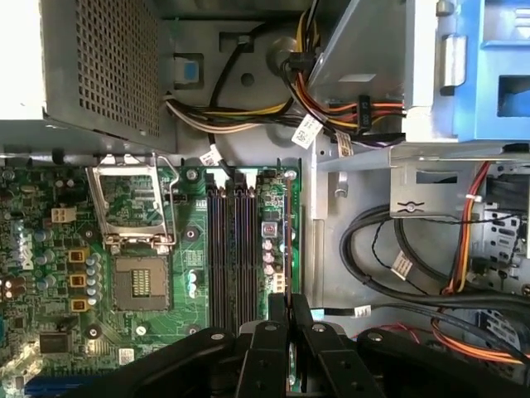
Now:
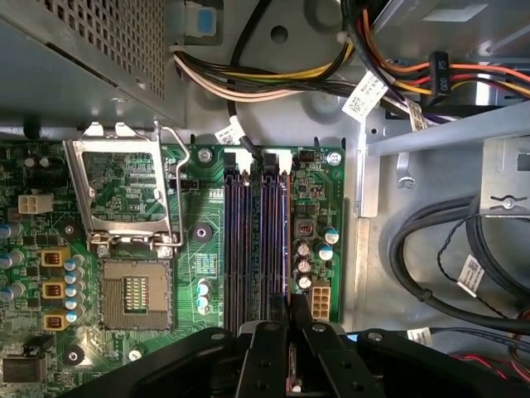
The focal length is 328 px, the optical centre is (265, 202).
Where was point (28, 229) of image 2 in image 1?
[57, 234]
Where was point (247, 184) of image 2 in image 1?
[224, 196]
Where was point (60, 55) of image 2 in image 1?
[98, 133]
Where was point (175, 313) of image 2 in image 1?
[171, 297]
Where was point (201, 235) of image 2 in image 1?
[190, 235]
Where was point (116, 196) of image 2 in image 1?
[124, 207]
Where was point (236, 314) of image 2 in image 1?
[218, 297]
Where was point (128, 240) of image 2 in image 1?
[134, 240]
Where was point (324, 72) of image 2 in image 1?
[281, 109]
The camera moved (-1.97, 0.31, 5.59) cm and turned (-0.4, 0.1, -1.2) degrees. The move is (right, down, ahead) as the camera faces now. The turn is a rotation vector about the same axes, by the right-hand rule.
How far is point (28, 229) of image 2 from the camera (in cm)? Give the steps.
Same point in image 1: (57, 234)
Lens distortion: small
Without the rotation = (57, 234) rotated by (0.4, -0.1, 1.2) degrees = (56, 227)
Shift in x = 56 - 28 = 28 px
Pixels from centre = 56 - 265 = -209 px
Depth = (focal length * move right - pixels from centre * move ahead) / shift = (328 * (-1.97) - (-209) * 5.59) / 28 = (-646.16 - (-1168.31)) / 28 = 522.15 / 28 = 18.6 cm
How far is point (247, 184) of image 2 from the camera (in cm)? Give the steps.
Same point in image 1: (224, 196)
Lens distortion: small
Without the rotation = (224, 196) rotated by (0.4, -0.1, 1.2) degrees = (224, 193)
Shift in x = 224 - 247 = -23 px
Pixels from centre = 224 - 265 = -41 px
Depth = (focal length * move right - pixels from centre * move ahead) / shift = (328 * (-1.97) - (-41) * 5.59) / (-23) = (-646.16 - (-229.19)) / (-23) = -416.97 / (-23) = 18.1 cm
